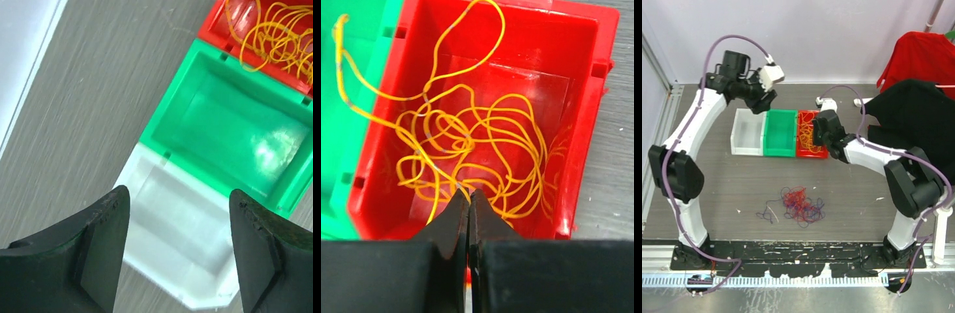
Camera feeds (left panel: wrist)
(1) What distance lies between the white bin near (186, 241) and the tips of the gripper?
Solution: roughly 24.0 centimetres
